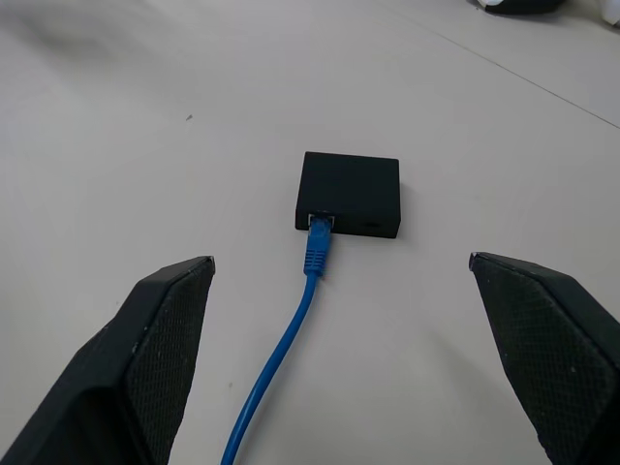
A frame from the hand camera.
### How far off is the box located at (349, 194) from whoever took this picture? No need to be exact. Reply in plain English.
The distance from the camera to the box located at (349, 194) is 20 cm.

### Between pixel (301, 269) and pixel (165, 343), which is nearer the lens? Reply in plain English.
Of pixel (165, 343) and pixel (301, 269), nearest the camera position is pixel (165, 343).

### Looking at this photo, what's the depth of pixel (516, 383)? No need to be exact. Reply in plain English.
The z-distance from the camera to pixel (516, 383) is 8 cm.

